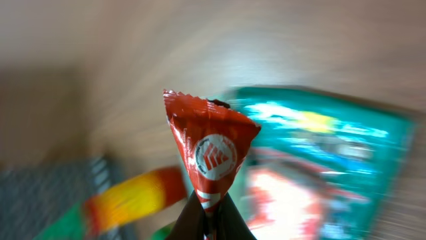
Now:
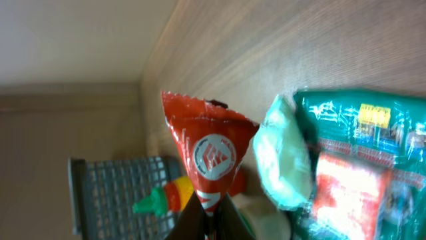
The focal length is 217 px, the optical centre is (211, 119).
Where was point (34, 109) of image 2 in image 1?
out of view
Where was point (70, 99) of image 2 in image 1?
out of view
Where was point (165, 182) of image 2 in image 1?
[106, 187]
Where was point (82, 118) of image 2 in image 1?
out of view
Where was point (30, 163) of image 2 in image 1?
out of view
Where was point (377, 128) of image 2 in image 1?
[316, 133]
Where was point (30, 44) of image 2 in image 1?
out of view
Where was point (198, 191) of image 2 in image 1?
on the gripper
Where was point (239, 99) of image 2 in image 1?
hidden
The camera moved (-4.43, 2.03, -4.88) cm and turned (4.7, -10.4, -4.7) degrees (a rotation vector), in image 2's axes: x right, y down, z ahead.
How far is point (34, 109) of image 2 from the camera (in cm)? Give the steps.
In image 1: out of view, so can't triangulate
Depth by eye ≈ 86.9 cm
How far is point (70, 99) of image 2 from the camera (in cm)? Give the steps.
In image 1: out of view, so can't triangulate
Depth by eye ≈ 93.3 cm
